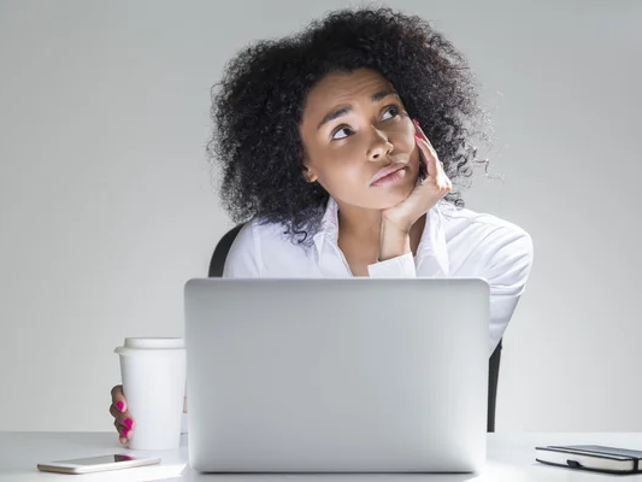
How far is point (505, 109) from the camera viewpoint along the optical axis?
3982 millimetres

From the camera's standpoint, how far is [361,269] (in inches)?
91.8

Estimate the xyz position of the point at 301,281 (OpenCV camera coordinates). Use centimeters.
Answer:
(-2, 5, 106)

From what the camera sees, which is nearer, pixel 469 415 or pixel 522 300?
pixel 469 415

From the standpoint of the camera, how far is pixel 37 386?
12.6ft

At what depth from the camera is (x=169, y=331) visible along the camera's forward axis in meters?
3.83

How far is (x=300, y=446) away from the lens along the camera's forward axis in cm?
106

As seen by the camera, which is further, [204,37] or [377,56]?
[204,37]

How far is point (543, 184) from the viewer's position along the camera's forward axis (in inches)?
156

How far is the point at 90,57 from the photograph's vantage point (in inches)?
155

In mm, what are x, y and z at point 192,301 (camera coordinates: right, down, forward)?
(-151, 72, 1063)

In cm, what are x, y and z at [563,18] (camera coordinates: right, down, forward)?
(108, -99, 402)

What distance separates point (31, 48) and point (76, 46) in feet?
0.64

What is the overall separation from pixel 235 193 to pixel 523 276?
0.94m

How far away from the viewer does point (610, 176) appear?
157 inches

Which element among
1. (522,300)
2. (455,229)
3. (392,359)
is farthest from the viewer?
(522,300)

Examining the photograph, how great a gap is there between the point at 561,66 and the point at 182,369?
10.0ft

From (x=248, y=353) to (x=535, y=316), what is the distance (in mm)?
3035

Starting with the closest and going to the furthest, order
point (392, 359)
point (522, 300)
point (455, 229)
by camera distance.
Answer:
point (392, 359) < point (455, 229) < point (522, 300)

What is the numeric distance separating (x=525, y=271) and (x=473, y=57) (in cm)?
201

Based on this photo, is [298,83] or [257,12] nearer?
[298,83]

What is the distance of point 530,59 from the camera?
13.1ft

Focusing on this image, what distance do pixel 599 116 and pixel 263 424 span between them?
3.30 metres
